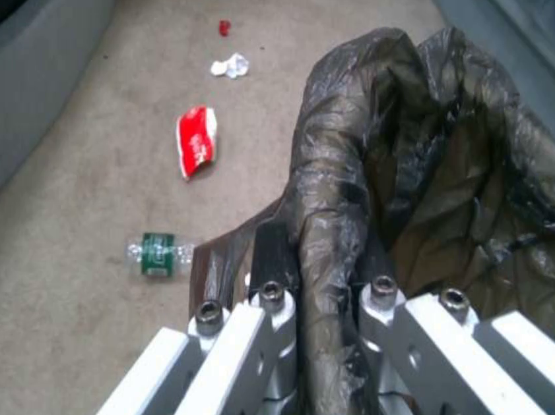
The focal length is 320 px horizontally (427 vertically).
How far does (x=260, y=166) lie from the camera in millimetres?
806

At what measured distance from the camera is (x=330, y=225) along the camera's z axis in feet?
0.391

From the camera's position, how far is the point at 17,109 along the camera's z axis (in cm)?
68.1

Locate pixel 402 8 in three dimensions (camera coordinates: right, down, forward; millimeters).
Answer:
(550, -660, 1408)

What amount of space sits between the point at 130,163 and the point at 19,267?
0.887 ft

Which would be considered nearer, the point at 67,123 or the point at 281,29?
the point at 67,123

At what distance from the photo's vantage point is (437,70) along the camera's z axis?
0.169 meters

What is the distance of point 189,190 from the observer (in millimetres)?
740

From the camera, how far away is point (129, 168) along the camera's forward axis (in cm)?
75.5

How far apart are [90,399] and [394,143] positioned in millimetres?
541

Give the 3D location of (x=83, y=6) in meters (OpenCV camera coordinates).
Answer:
(-0.537, -0.418, 0.895)

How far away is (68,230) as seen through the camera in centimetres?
63.8

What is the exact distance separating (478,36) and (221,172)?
3.466 ft

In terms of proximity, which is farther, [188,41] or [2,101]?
[188,41]

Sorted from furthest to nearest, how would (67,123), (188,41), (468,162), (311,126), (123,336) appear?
(188,41)
(67,123)
(123,336)
(468,162)
(311,126)

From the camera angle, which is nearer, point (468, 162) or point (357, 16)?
point (468, 162)

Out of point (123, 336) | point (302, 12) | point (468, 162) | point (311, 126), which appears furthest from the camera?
point (302, 12)

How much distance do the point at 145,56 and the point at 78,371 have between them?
73.2 centimetres

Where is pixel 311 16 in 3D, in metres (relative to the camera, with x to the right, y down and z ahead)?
(0.135, -0.562, 1.263)

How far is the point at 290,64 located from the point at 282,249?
3.334ft

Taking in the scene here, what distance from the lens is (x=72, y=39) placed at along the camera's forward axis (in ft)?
2.797

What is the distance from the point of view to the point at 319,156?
13.5 cm
